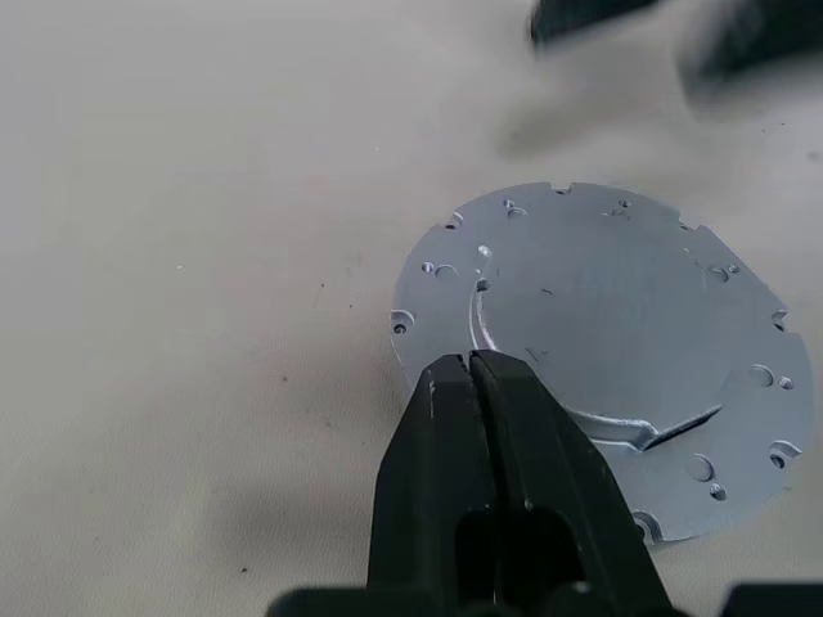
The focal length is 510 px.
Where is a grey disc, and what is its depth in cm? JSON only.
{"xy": [650, 330], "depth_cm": 12.2}
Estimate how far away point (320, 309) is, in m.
0.15
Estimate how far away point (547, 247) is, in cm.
13.9
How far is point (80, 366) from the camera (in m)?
0.14
